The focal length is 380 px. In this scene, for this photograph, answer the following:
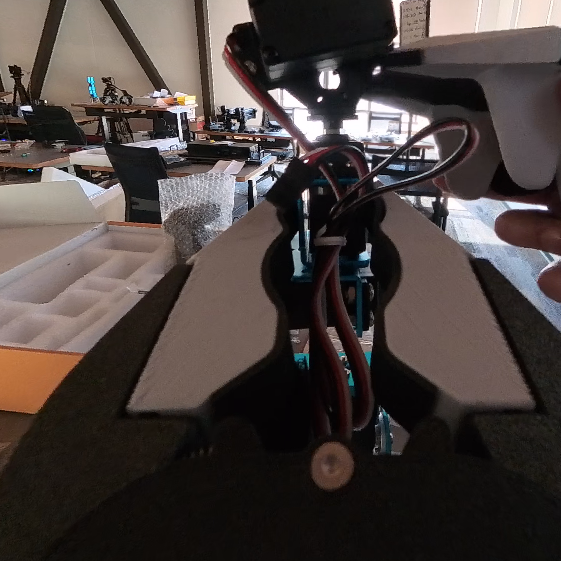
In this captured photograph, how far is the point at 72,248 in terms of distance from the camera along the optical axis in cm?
67.9

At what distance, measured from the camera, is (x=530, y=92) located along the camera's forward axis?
0.124 m

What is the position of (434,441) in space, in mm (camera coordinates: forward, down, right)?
(59, 23, 24)

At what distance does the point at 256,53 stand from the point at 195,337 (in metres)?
0.087

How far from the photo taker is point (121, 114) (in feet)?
15.147

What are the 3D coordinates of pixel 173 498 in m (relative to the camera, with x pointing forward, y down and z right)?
(0.056, 0.026, -0.012)

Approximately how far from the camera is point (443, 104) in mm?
155

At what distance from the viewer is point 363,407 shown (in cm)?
12.3

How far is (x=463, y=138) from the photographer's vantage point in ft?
0.490

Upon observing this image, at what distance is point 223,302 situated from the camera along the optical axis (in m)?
0.086

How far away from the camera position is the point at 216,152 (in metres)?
3.030

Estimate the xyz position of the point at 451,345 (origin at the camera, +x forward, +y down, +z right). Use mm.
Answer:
(71, 12, 33)

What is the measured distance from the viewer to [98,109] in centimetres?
471.4

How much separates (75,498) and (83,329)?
1.564ft
